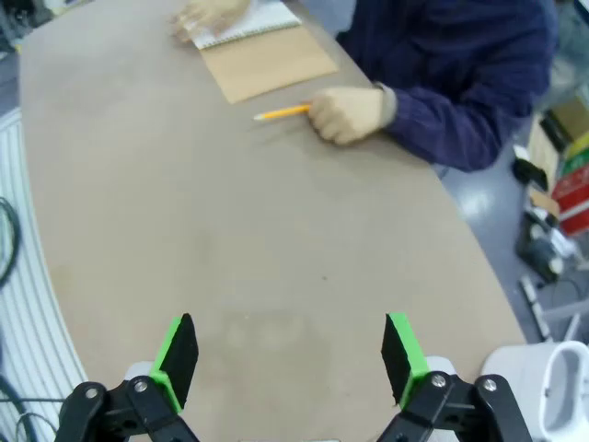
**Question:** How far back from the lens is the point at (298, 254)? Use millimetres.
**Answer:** 433 millimeters, roughly.

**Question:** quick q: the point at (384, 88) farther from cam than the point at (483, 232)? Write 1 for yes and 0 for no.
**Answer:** 0

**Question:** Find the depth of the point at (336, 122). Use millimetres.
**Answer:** 446 millimeters, roughly.

